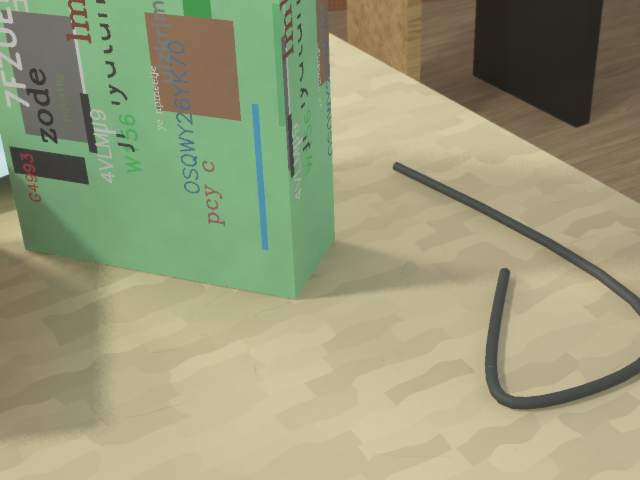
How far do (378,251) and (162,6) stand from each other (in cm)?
17.9

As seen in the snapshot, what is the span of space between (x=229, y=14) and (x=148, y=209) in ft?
0.395

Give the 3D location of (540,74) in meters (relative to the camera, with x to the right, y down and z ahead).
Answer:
(0.556, -0.417, 2.632)

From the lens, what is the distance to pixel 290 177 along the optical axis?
491 mm

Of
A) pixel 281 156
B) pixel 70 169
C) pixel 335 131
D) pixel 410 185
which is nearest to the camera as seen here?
pixel 281 156

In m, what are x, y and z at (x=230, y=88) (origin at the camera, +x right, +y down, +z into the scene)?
(-0.041, -0.069, 0.475)

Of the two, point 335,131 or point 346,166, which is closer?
point 346,166

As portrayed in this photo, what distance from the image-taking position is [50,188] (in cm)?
54.5

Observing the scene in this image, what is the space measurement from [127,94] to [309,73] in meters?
0.087

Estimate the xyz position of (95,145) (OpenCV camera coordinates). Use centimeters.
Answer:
(-11.2, -4.7, 51.9)

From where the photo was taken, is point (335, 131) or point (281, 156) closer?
point (281, 156)

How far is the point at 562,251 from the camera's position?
1.799ft

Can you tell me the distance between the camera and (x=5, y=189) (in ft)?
2.086

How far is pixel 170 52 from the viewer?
47.6cm

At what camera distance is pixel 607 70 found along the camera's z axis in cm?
288.0

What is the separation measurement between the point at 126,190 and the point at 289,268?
9.2cm

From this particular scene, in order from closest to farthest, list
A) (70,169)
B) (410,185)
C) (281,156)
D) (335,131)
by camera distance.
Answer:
1. (281,156)
2. (70,169)
3. (410,185)
4. (335,131)

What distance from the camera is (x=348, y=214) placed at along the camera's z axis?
0.597 m

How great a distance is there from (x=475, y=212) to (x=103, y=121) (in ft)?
0.708

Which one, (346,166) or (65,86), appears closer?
(65,86)

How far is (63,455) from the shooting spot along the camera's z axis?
0.437m

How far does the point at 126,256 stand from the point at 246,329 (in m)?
0.087

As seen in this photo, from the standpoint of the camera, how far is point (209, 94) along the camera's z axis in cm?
48.0
